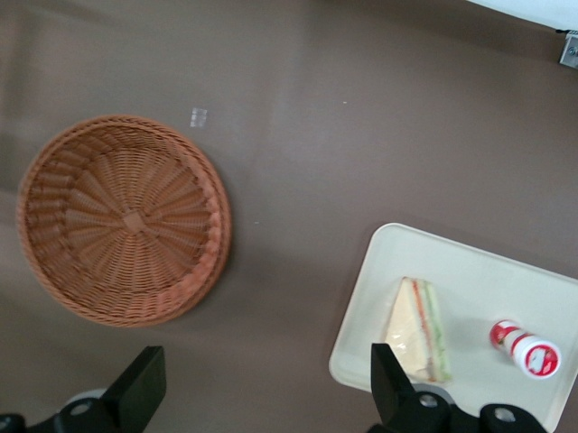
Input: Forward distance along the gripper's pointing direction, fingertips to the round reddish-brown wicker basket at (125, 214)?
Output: 369 mm.
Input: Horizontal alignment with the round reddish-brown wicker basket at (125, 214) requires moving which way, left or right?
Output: Left.
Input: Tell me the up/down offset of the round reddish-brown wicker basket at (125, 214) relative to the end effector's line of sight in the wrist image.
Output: Up by 3 mm.
